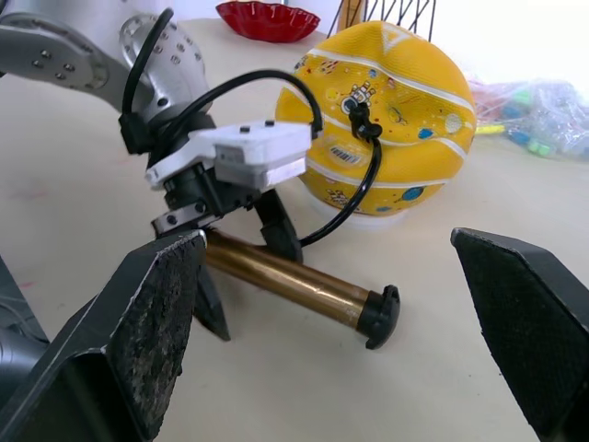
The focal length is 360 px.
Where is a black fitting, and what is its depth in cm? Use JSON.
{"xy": [377, 322], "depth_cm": 22.6}
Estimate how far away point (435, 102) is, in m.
0.282
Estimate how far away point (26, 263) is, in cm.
27.9
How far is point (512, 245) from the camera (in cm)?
7.9
